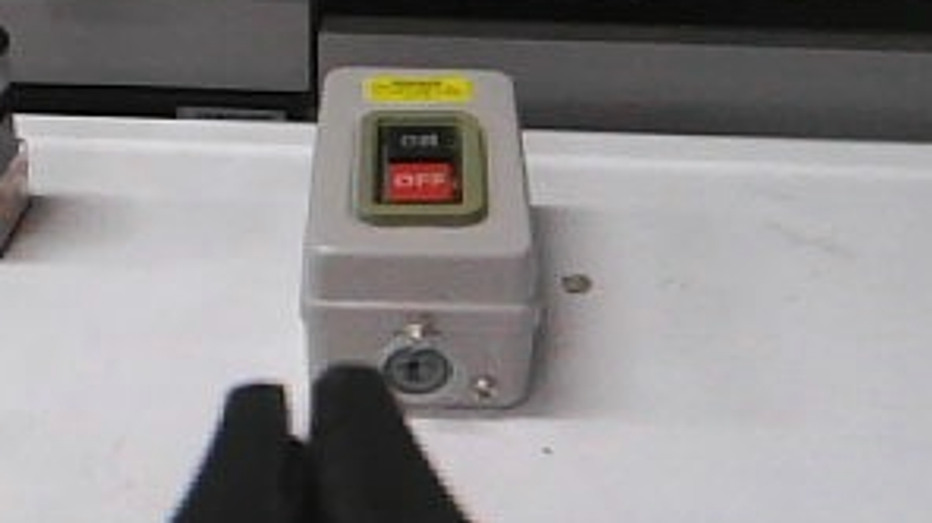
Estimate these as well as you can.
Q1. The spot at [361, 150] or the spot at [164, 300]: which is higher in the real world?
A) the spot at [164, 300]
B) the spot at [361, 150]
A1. B

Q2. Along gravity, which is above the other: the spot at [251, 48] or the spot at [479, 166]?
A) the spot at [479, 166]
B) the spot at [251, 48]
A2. A

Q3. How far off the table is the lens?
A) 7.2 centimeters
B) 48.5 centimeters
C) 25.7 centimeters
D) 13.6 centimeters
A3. C

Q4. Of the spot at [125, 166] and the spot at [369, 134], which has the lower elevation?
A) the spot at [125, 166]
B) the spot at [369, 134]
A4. A

